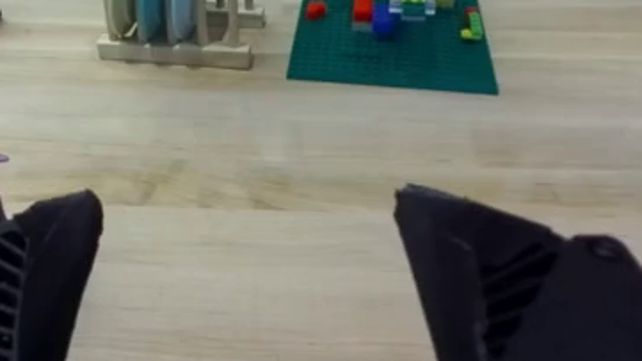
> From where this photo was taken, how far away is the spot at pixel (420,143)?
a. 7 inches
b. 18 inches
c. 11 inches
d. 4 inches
b. 18 inches
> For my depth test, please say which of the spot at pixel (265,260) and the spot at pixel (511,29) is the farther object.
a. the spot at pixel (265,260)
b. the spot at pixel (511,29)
b. the spot at pixel (511,29)
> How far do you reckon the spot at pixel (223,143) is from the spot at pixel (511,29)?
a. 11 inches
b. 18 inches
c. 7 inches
a. 11 inches
